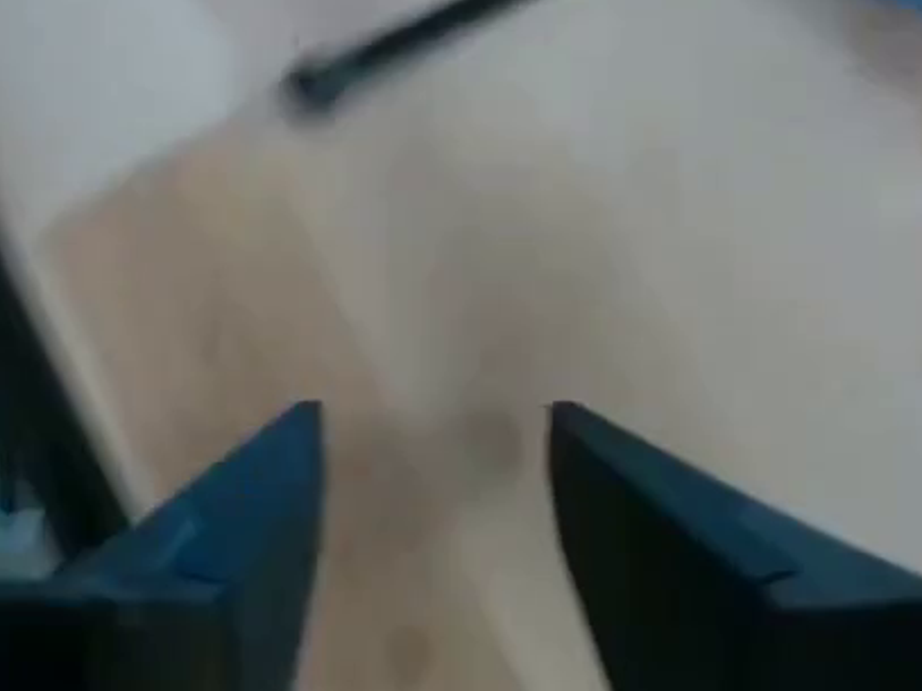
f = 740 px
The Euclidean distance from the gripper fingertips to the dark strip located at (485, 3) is 65 millimetres.
